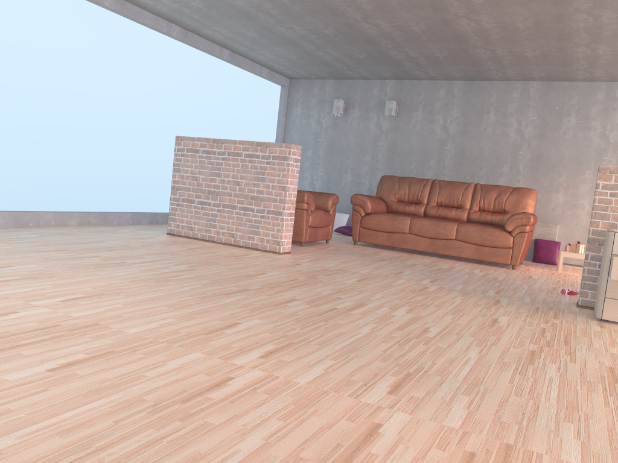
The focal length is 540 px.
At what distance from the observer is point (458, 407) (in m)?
1.77

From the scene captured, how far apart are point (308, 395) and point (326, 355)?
1.45ft

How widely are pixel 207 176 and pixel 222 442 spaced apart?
171 inches

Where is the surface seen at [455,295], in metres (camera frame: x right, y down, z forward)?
(1.07, 0.47, 3.90)

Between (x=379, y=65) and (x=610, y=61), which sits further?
(x=379, y=65)

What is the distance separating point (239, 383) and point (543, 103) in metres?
6.98

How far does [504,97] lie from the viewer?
762cm

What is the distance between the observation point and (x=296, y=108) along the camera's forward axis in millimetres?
9117

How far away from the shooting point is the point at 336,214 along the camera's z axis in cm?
858

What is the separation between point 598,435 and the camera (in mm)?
1665

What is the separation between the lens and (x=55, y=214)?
213 inches

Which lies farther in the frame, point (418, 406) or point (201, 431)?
point (418, 406)

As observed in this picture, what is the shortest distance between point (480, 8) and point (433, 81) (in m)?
3.16

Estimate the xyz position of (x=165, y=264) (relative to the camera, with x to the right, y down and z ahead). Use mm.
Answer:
(-1035, 242, 3865)

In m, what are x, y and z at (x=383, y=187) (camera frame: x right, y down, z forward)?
(1.03, -0.61, 7.40)

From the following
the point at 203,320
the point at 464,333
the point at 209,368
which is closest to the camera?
the point at 209,368

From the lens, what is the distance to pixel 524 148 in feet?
24.7

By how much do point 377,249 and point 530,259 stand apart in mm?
2346

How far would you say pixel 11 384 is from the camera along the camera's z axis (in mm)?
1565

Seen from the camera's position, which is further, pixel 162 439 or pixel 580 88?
pixel 580 88

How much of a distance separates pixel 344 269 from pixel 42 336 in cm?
289

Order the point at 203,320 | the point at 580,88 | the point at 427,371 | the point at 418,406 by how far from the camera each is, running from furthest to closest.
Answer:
1. the point at 580,88
2. the point at 203,320
3. the point at 427,371
4. the point at 418,406

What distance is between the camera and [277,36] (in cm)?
659
